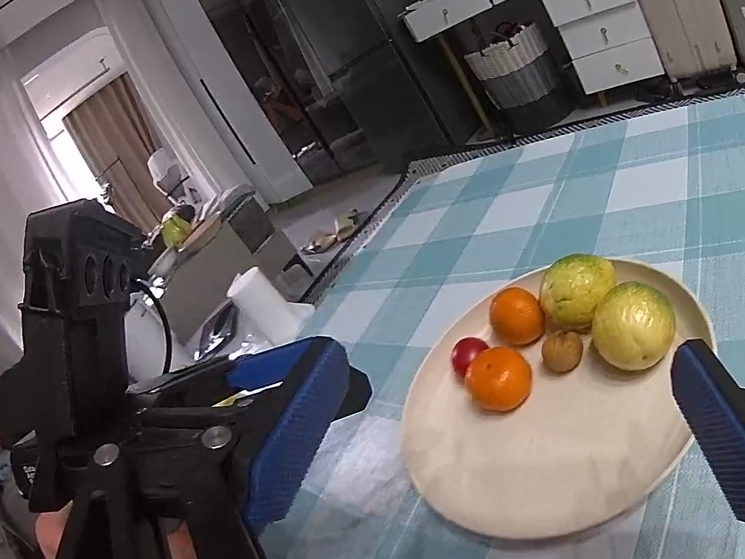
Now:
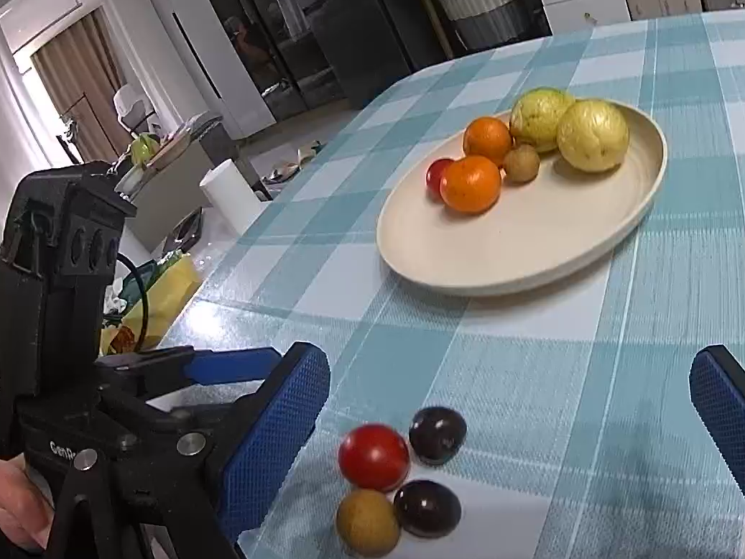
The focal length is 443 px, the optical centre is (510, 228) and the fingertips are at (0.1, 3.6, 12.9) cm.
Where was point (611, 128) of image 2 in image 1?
[653, 330]
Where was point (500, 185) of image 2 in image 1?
[531, 380]
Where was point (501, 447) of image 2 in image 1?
out of view
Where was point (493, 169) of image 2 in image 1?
[522, 366]
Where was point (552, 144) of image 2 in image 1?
[588, 326]
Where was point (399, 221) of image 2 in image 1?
[425, 409]
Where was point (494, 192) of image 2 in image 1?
[525, 389]
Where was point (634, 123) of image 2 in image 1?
[680, 300]
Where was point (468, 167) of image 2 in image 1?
[495, 366]
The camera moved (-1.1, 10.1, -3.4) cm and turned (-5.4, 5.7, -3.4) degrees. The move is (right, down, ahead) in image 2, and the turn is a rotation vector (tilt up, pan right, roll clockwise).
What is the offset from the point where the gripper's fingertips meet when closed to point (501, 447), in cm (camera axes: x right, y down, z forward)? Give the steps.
Same point in image 1: out of view, so can't triangulate
Estimated depth ≈ 18.2 cm
Right of the camera ≈ -0.4 cm
Down from the camera ≈ 9.9 cm
Offset = (right, down, depth) - fingertips = (-0.4, 9.9, 18.2) - (0.1, 3.6, 12.9) = (-0.5, 6.3, 5.3) cm
Would the fingertips close on that exact spot? no
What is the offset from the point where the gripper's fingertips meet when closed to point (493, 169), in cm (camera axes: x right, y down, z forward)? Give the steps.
Same point in image 1: (522, 366)
Lens distortion: small
Corrected for the turn = (522, 366) rotated by (5.4, -5.7, 3.4) degrees = (471, 321)
Parallax in y = 321 - 169 = 152 px
Pixels from centre = 321 - 228 = 93 px
Depth = (focal length * move down - pixels from centre * move ahead) / parallax = (443 * 10.1 - 93 * (-3.4)) / 152 = (4474.3 - (-316.2)) / 152 = 4790.5 / 152 = 31.5 cm
Right of the camera = (x - centre x) * depth / focal length = (493 - 510) * 31.5 / 443 = -1.2 cm
Down from the camera = (y - centre y) * depth / focal length = (169 - 228) * 31.5 / 443 = -4.2 cm
Offset = (right, down, depth) - fingertips = (-1.2, -4.2, 31.5) - (0.1, 3.6, 12.9) = (-1.3, -7.8, 18.6) cm
Would the fingertips close on that exact spot? no
